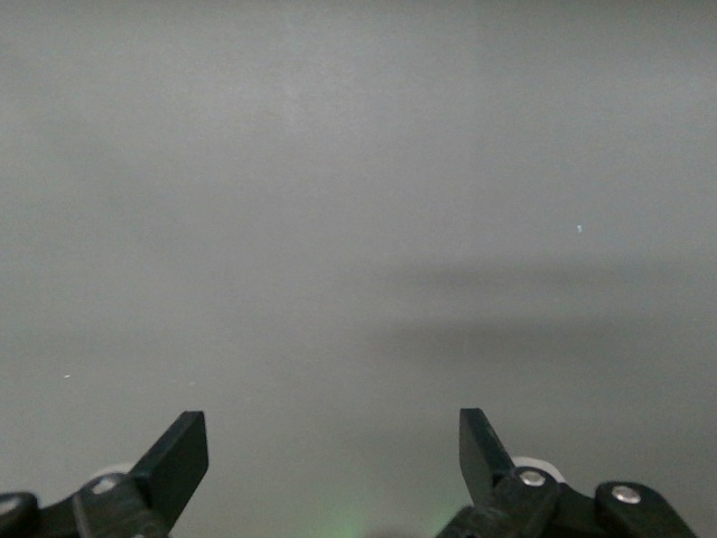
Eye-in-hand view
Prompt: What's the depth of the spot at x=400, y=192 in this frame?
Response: 52.3 centimetres.

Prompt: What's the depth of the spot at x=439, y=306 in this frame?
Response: 55.5 centimetres.

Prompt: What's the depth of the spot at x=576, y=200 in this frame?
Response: 51.0 centimetres.

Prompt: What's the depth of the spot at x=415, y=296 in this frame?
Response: 55.4 centimetres.

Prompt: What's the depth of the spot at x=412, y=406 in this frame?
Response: 59.1 centimetres.

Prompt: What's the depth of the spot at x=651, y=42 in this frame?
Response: 46.4 centimetres.

